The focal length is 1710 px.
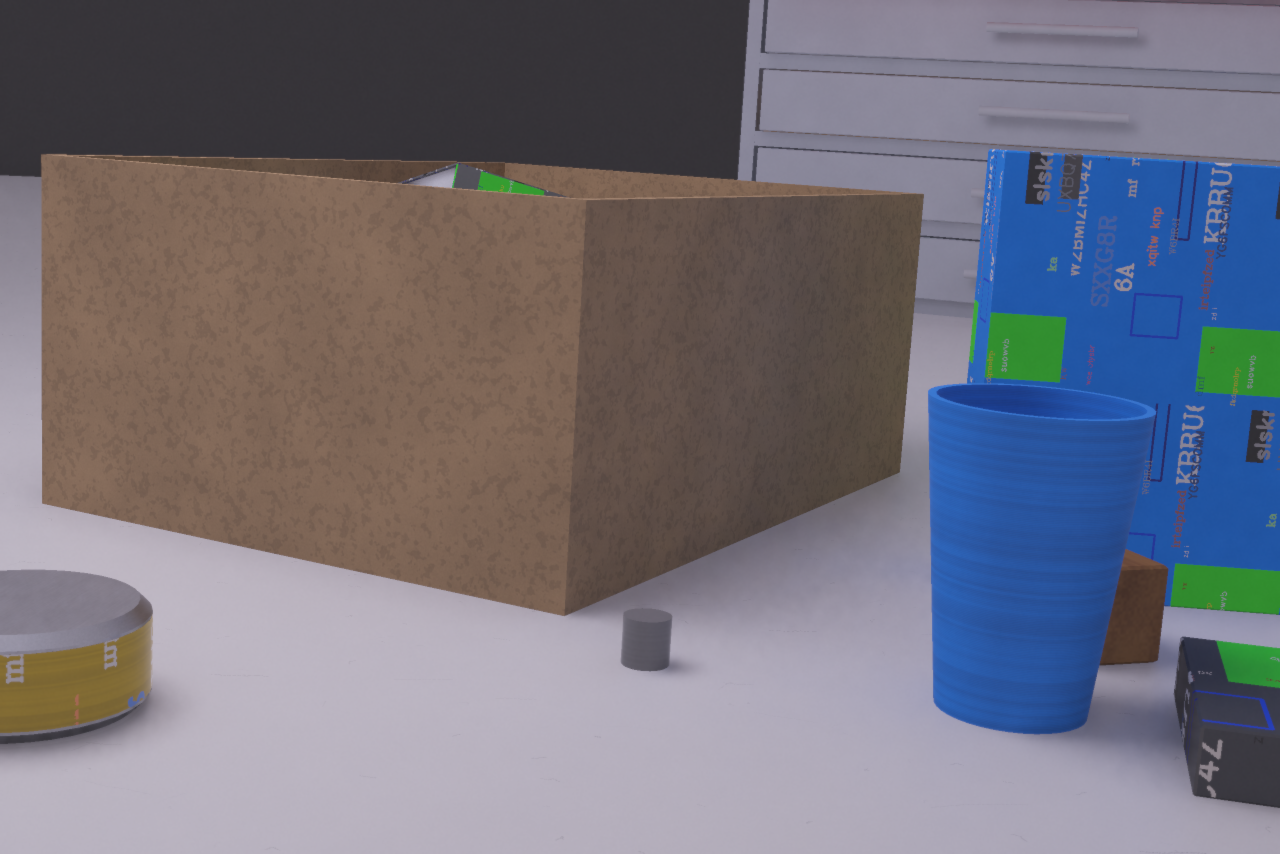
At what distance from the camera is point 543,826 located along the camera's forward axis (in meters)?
0.492

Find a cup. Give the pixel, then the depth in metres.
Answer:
(1027, 546), 0.576 metres

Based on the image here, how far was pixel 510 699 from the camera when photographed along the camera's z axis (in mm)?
598

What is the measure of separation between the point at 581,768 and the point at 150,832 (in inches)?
5.28

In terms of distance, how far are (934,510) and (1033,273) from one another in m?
0.191

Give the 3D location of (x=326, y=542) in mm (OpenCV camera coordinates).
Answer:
(-139, 51, 758)

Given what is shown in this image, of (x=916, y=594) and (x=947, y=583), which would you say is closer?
(x=947, y=583)

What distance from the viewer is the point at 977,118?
6.452 feet

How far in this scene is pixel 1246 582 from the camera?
30.26 inches

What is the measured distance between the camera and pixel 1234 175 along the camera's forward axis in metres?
0.739

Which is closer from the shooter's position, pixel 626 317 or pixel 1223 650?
pixel 1223 650

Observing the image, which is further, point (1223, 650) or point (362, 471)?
point (362, 471)

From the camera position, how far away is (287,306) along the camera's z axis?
0.752 m

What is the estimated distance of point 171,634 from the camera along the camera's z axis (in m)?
0.648

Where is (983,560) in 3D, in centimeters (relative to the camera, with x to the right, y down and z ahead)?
(11.7, 4.6, 58.4)

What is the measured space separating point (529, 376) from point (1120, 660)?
26.2 cm

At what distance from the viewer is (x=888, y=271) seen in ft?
3.232

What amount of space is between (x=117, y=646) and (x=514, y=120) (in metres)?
4.017
